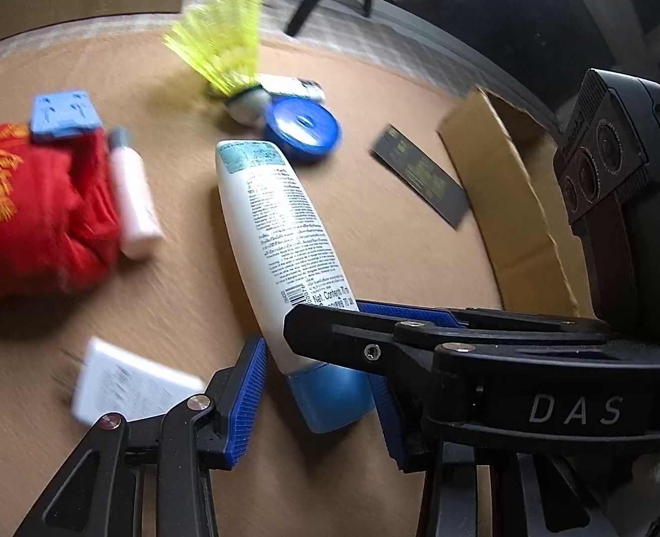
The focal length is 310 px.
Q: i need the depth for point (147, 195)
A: 0.120 m
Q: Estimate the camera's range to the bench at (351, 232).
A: Not in this picture
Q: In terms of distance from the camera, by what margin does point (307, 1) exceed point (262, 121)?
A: 0.036 m
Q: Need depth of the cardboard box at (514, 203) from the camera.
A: 0.197 m
